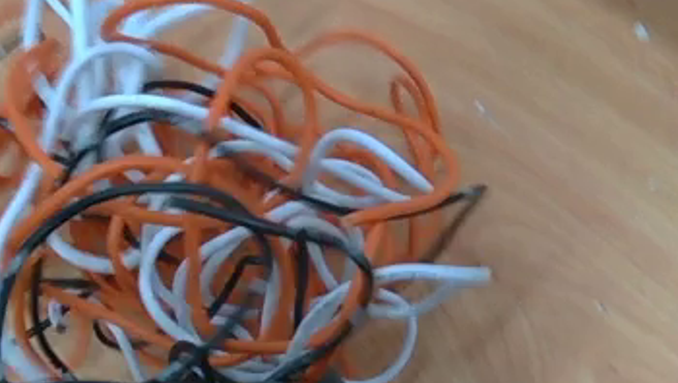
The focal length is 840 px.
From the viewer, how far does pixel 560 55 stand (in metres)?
0.19

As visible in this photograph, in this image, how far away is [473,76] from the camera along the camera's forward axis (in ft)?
0.63

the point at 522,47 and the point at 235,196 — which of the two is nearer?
the point at 235,196

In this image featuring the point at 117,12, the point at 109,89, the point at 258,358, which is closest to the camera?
the point at 258,358

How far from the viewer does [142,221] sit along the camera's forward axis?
14.4cm

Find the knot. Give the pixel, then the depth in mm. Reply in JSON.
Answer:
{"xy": [188, 223], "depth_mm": 140}

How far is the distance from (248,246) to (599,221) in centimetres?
7.5

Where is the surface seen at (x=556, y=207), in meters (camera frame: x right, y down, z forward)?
(0.045, 0.004, 0.177)

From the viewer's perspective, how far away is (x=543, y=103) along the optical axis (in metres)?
0.19

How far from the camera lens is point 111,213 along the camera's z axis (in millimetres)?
146

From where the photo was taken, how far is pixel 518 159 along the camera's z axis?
18.3 cm

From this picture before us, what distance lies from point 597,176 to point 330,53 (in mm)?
67

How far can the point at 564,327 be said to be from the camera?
0.17 m

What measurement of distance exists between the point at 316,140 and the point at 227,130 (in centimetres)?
1.8

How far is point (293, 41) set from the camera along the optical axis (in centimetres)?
20.1

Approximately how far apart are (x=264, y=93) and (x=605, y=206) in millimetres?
76

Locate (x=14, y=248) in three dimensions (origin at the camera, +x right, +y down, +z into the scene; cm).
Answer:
(-6.1, 1.1, 15.3)

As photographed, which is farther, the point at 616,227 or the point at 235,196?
the point at 616,227
